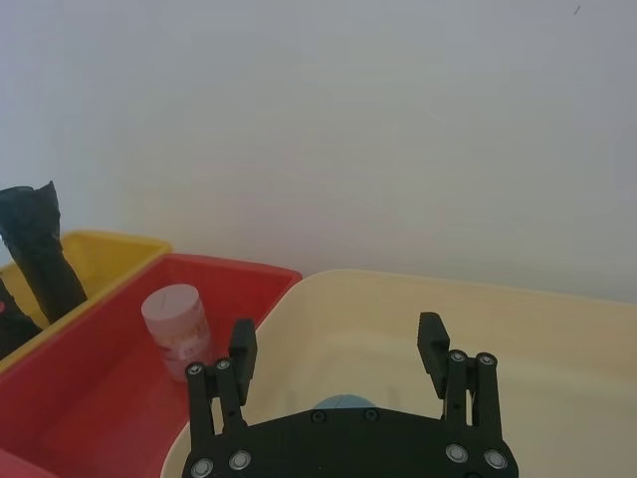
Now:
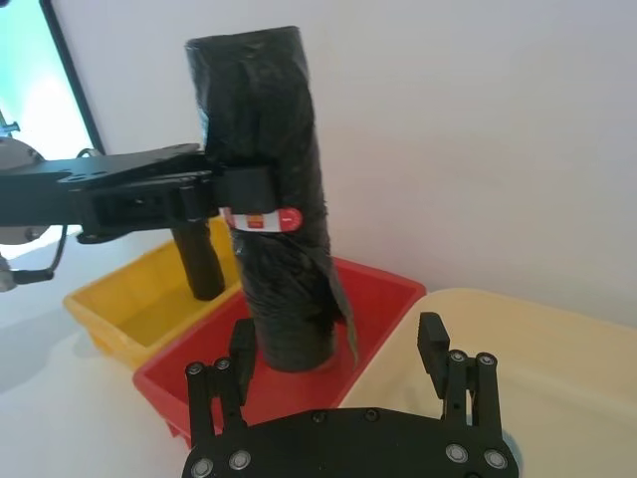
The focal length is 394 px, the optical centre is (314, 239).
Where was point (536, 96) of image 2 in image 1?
[383, 66]
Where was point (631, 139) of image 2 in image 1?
[468, 105]
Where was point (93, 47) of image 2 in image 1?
out of view
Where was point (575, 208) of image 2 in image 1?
[432, 177]
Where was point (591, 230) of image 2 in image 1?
[449, 198]
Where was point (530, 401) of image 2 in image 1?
[409, 375]
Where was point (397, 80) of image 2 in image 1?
[253, 58]
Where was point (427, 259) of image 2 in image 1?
[307, 247]
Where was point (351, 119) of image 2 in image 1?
[213, 103]
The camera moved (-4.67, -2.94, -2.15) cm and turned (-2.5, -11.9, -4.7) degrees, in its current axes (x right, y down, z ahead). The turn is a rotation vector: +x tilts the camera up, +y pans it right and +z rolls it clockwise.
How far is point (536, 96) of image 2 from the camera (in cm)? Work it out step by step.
Match in image 1: (383, 66)
Lens distortion: small
Without the rotation = (383, 66) rotated by (2.5, 11.9, 4.7) degrees = (491, 43)
Shift in y = 43 − 96 = -53 px
Pixels from centre = 43 − 239 = -196 px
Depth = (focal length × move down − pixels from centre × move ahead) ÷ shift = (394 × (-2.94) − (-196) × (-2.15)) ÷ (-53) = (-1158.36 − 421.4) ÷ (-53) = -1579.76 ÷ (-53) = 29.8 cm
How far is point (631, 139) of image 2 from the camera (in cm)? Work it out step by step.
Match in image 1: (468, 105)
Lens distortion: small
Without the rotation = (468, 105) rotated by (2.5, 11.9, 4.7) degrees = (589, 87)
Shift in y = 87 − 139 = -52 px
Pixels from centre = 87 − 239 = -152 px
Depth = (focal length × move down − pixels from centre × move ahead) ÷ shift = (394 × (-2.94) − (-152) × (-2.15)) ÷ (-52) = (-1158.36 − 326.8) ÷ (-52) = -1485.16 ÷ (-52) = 28.6 cm
